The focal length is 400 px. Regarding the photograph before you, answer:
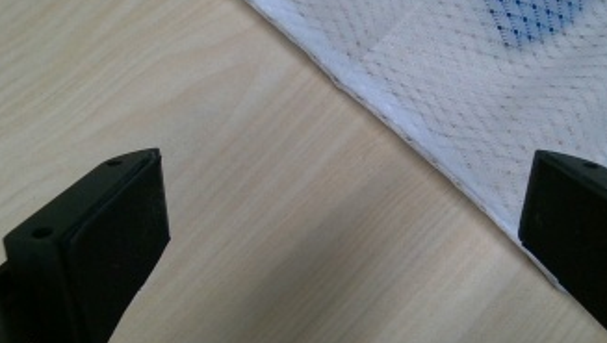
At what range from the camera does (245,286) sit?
14.9 centimetres

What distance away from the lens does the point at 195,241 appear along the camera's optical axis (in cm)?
15.3

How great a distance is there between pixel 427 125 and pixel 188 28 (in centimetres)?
10.9

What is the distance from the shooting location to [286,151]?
16.2 centimetres

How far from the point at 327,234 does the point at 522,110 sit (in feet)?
0.316

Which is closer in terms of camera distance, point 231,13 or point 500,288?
point 500,288

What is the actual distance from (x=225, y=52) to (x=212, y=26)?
14 mm

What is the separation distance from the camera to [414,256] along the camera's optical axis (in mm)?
153

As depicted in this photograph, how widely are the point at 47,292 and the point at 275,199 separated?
0.098 metres

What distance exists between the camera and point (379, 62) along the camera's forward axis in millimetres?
169

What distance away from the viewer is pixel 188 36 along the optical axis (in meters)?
0.172

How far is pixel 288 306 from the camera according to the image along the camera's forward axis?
0.148m

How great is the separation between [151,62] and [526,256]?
0.170 meters

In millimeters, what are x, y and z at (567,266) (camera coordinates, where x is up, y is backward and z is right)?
(-20, -83, 56)

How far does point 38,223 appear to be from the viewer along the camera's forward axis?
6.6cm

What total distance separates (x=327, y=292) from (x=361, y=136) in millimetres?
62

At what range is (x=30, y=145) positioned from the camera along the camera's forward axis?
0.521 ft

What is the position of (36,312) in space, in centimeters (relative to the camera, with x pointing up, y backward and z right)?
(-2.2, -6.4, -4.2)

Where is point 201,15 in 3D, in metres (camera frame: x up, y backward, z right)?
(0.067, -0.174, -0.044)

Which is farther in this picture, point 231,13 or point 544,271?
point 231,13
